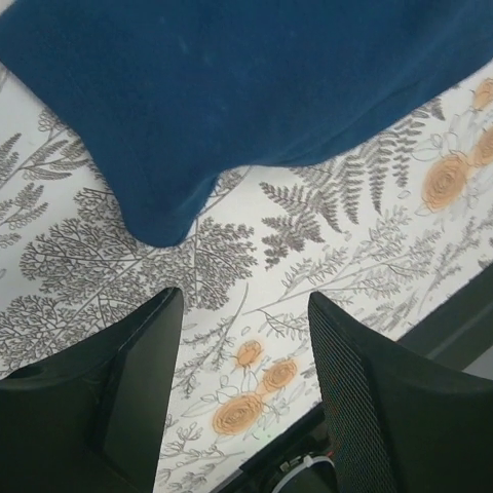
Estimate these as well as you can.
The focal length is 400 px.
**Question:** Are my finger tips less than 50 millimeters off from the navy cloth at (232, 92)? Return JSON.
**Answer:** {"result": false}

